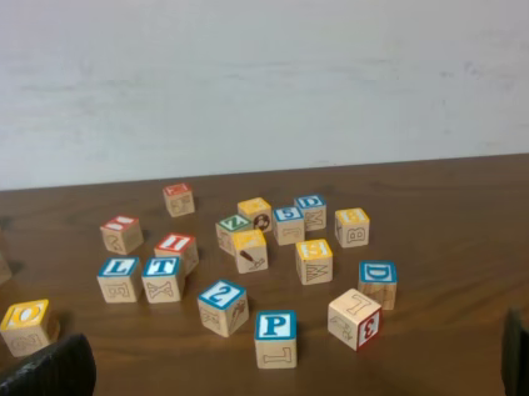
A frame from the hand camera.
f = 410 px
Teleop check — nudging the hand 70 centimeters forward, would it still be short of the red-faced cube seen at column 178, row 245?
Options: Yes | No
No
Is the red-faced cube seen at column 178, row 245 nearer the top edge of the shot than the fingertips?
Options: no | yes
yes
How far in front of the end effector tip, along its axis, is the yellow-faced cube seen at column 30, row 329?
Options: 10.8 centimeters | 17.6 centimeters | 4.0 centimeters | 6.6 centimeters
17.6 centimeters
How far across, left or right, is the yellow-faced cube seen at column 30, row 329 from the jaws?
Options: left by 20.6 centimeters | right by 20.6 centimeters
left by 20.6 centimeters
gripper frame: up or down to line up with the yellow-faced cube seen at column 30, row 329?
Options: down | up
down
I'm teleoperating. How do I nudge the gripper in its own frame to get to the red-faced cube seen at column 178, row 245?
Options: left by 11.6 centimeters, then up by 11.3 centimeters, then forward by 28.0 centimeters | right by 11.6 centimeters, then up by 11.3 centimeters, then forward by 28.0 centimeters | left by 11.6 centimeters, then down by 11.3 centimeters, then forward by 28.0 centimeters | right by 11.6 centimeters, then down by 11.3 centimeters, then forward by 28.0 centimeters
left by 11.6 centimeters, then down by 11.3 centimeters, then forward by 28.0 centimeters
